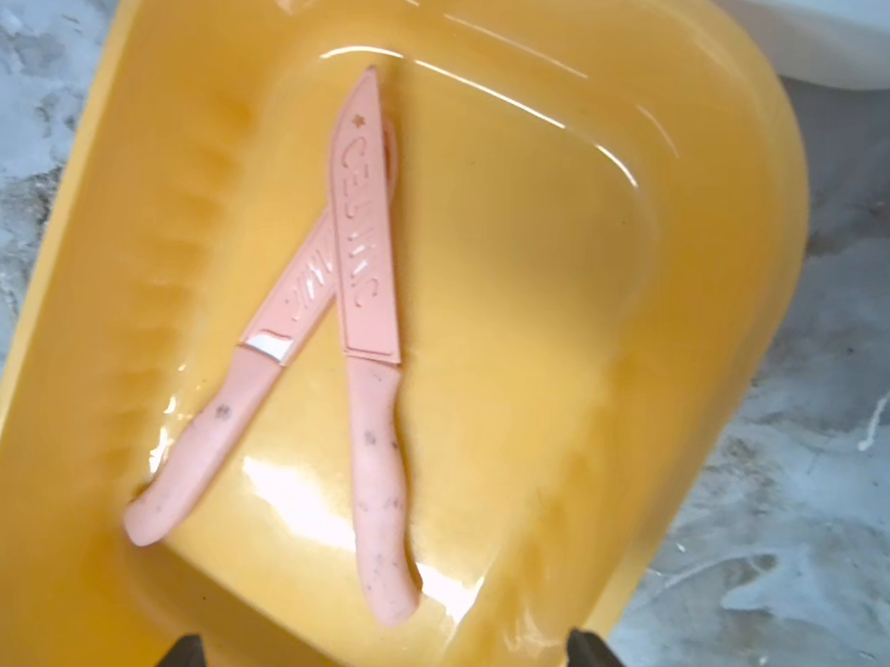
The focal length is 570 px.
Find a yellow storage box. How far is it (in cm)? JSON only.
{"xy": [761, 185], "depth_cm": 11.6}
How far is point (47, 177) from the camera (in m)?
0.230
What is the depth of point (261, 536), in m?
0.214
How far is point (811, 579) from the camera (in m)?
0.175
